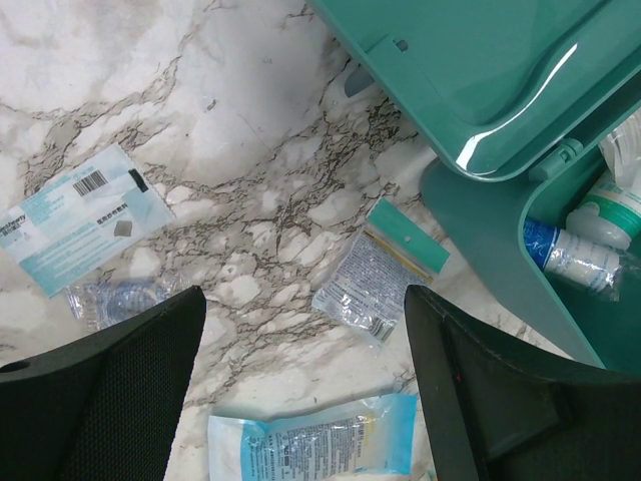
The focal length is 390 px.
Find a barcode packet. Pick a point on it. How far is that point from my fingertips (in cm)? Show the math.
Where the fingertips would meet: at (305, 294), depth ~ 14.9 cm
Barcode packet: at (393, 256), depth ~ 29.8 cm
Ahead = object depth - fingertip depth = 29.8 - 14.9 = 14.9 cm
Right of the fingertips ~ 5.9 cm
Down from the fingertips ~ -1.1 cm
Total distance = sqrt(ahead**2 + right**2 + down**2) = sqrt(14.9**2 + 5.9**2 + (-1.1)**2) = 16.1 cm
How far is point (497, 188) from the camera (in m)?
0.192
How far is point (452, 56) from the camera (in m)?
0.187
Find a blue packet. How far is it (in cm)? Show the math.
Position in the image: (366, 435)
Edge pixels: (208, 447), (412, 433)
Apparent size = sqrt((412 - 208)**2 + (447 - 433)**2) = 204 px
Real size ~ 17.2 cm
Distance = focal length * real size / apparent size = 390 * 17.2 / 204 = 32.9 cm
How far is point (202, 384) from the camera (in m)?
0.307
